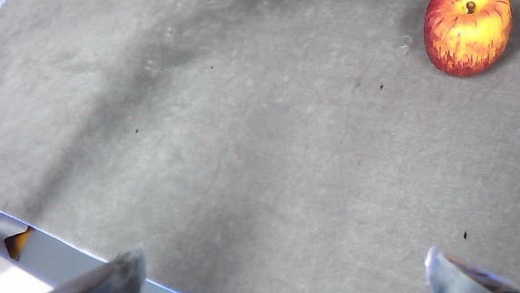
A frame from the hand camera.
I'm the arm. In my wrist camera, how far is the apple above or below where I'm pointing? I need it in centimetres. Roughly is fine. up by 7 centimeters
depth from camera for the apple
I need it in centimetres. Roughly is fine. 33 centimeters
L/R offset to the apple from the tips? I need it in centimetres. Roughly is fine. right by 14 centimeters
